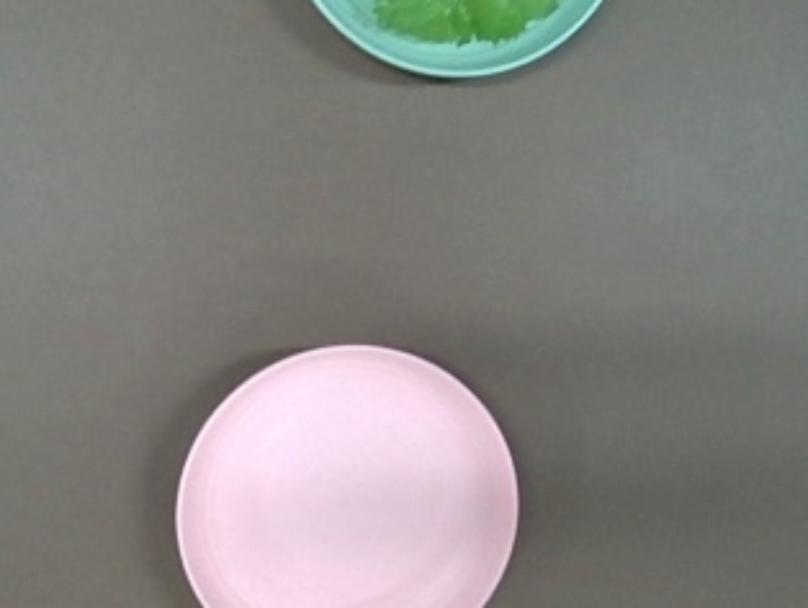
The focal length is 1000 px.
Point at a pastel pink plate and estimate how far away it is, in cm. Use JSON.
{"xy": [346, 495], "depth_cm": 59.5}
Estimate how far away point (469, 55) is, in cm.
55.0
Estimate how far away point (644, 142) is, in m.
0.58
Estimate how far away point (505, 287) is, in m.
0.59
